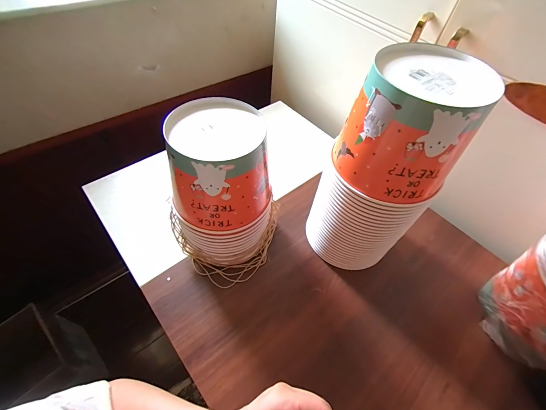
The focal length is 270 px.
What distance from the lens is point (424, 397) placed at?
1.285 feet

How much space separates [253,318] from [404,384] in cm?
24.7

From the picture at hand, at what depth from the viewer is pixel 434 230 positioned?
569mm

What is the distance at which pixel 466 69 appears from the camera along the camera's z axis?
30.4 centimetres

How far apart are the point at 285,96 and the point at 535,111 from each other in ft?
2.359

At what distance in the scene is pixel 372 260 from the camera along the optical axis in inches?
19.90

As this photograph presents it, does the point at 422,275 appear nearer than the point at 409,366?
No

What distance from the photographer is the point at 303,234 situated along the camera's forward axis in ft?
1.781

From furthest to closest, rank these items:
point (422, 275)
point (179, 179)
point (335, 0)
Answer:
point (335, 0) > point (422, 275) > point (179, 179)

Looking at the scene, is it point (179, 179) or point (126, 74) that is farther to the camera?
point (126, 74)

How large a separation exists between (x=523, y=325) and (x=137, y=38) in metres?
1.069

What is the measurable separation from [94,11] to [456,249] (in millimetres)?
965

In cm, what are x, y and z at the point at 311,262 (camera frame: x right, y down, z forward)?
(7.2, 10.9, 50.7)

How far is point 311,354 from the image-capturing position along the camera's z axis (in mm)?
415

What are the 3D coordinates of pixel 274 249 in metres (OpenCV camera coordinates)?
(0.003, 0.086, 0.516)

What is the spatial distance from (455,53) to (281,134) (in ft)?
1.724

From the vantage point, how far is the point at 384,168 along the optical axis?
31.5cm

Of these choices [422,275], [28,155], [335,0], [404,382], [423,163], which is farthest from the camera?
[335,0]

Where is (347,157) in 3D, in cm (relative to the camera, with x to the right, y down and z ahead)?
(9.8, -6.1, 35.1)

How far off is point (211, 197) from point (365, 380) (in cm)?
35.1

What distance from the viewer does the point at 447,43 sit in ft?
1.480

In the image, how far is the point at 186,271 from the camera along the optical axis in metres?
0.472
